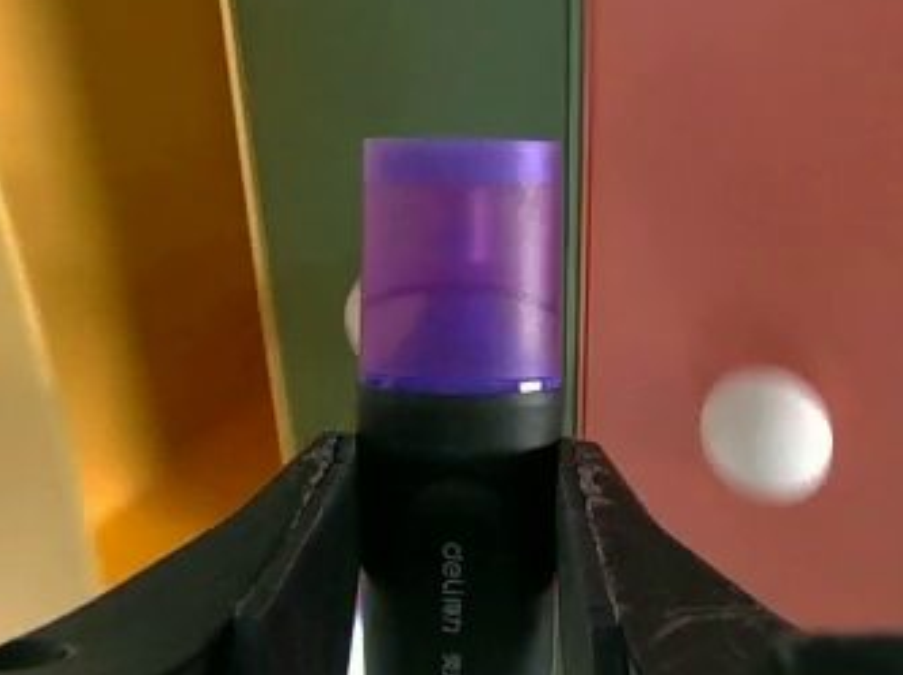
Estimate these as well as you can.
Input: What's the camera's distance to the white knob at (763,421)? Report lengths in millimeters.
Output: Close to 170mm.
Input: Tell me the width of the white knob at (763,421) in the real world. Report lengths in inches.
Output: It measures about 0.9in.
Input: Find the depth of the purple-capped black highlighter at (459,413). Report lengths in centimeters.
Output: Roughly 13.3cm.
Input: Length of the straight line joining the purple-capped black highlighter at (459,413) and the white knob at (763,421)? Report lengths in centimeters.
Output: roughly 6.0cm
